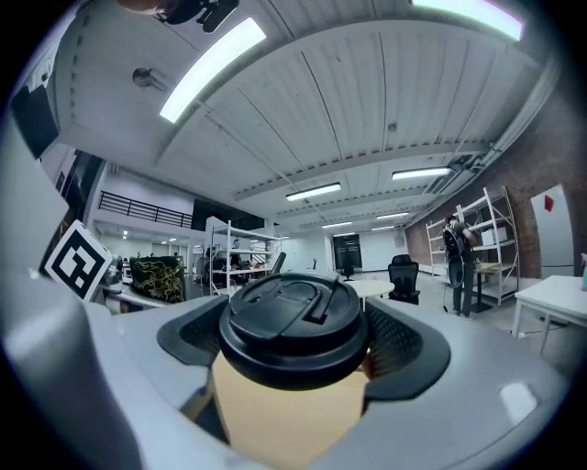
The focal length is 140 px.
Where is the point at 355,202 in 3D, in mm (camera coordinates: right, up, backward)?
(1654, 885, -3705)

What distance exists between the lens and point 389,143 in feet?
5.600

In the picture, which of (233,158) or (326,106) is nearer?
(326,106)

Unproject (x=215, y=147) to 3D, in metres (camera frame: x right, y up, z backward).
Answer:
(-1.198, 1.278, -1.688)

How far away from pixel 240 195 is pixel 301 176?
5.060ft

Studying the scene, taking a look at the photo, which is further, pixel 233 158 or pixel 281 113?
pixel 233 158

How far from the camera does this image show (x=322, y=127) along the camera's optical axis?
5.009 ft

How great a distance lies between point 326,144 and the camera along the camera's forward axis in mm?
1845

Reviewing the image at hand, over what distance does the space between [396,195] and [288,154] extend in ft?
10.174

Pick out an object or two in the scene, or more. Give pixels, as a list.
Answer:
- lid (292, 322)

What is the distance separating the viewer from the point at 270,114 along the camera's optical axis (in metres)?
1.303

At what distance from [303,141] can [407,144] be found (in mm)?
1702

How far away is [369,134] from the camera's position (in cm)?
159.2

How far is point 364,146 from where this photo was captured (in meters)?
1.837

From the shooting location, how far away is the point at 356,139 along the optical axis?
1.700m

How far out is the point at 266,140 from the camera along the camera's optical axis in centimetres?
172.2

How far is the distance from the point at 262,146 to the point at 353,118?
129.7 centimetres
